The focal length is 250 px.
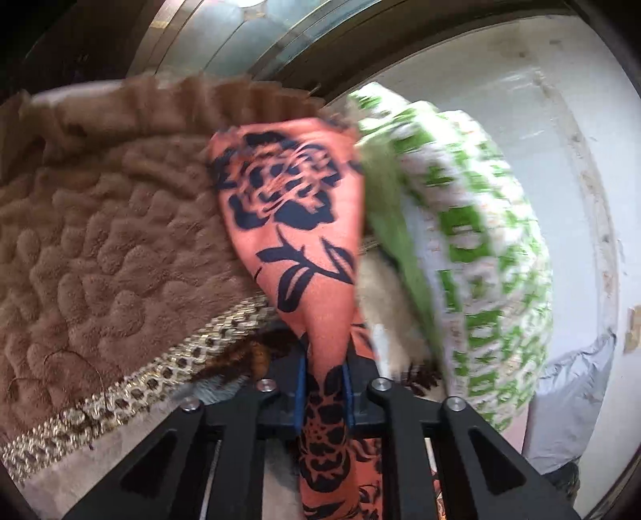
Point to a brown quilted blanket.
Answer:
(100, 248)

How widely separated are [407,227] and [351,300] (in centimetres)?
11.2

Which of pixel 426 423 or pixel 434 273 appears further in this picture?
pixel 434 273

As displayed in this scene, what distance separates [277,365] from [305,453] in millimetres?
45

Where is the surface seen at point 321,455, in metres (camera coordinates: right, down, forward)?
(0.001, 0.077, 0.085)

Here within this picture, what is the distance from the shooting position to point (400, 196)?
0.174 metres

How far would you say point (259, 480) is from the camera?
0.148 feet

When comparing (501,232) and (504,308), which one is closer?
(501,232)

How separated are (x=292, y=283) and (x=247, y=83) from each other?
0.116 meters

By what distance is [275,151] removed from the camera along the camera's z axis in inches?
4.67

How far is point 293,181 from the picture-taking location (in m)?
0.114

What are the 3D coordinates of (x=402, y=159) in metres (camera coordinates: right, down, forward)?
(0.061, -0.085, 0.160)

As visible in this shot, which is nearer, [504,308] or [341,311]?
[341,311]

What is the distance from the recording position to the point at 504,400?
21.5cm

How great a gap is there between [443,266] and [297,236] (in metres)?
0.133

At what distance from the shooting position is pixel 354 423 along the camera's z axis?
6.3 cm

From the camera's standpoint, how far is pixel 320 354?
91 mm

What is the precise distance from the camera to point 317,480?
0.085 meters
